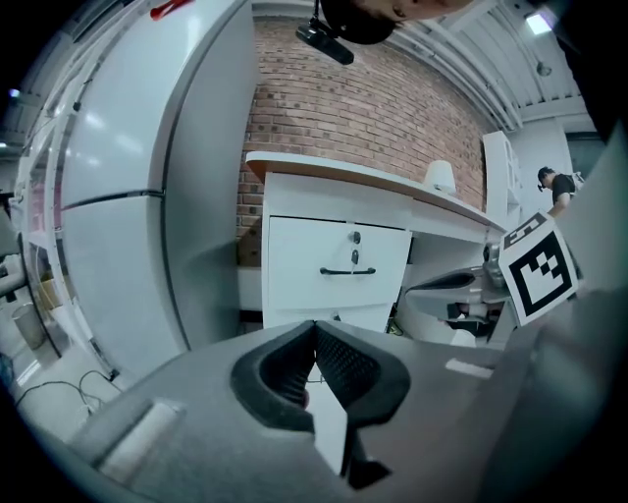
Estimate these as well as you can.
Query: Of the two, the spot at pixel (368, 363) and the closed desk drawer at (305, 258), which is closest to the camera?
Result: spot at pixel (368, 363)
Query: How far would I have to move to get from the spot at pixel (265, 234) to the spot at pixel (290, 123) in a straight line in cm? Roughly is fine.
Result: 80
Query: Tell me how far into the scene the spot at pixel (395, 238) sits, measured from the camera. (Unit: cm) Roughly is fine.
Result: 29
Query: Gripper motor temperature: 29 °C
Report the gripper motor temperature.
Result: 29 °C
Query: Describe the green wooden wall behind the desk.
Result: The wall behind the desk is not green wood; it is made of reddish-brown brick.
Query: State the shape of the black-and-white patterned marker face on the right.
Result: Square
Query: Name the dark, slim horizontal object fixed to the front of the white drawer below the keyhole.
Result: It is a drawer handle.
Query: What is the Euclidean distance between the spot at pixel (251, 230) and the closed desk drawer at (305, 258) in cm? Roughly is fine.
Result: 62
